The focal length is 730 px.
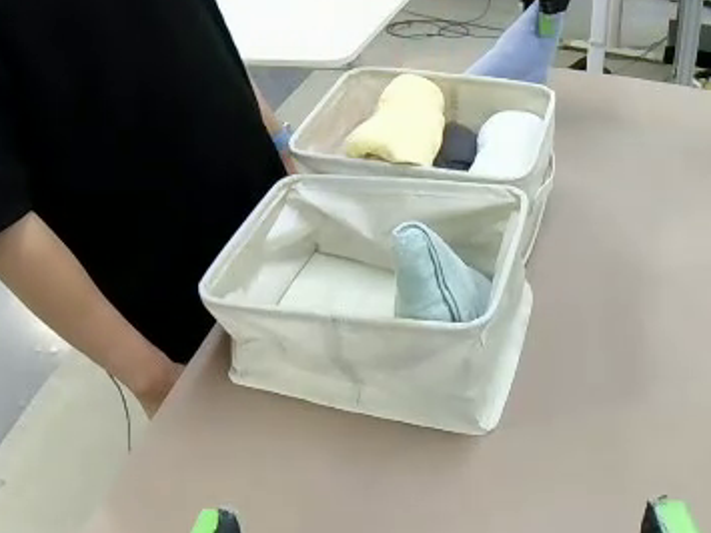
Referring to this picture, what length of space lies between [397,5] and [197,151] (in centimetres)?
93.2

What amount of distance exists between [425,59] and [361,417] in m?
3.31

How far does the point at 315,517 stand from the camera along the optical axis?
0.60m

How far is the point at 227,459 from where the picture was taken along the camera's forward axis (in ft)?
2.16

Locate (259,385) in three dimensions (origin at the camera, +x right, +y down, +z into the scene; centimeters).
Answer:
(-9.8, 11.9, 72.1)

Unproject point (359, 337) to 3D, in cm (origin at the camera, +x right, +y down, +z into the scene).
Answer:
(0.3, 6.1, 61.8)

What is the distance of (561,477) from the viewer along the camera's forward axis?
606 millimetres

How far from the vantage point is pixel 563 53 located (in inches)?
145.10

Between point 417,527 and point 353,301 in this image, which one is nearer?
point 417,527

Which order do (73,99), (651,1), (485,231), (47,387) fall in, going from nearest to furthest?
(73,99) → (485,231) → (47,387) → (651,1)

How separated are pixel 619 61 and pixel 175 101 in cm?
318.4

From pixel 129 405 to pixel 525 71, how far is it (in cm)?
139.6

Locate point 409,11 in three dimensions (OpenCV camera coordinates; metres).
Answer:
(0.315, -1.612, 4.371)

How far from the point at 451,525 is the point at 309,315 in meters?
0.22

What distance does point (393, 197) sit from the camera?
770mm

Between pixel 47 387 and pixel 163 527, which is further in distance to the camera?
pixel 47 387

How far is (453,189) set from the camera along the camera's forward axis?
0.74 meters

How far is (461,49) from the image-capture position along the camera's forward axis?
3816mm

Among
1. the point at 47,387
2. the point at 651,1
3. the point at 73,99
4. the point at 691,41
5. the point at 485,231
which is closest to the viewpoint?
the point at 73,99

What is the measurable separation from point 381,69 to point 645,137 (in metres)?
0.41

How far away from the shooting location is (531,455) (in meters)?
0.63

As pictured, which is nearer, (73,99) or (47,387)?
(73,99)

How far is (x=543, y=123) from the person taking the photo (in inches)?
31.81
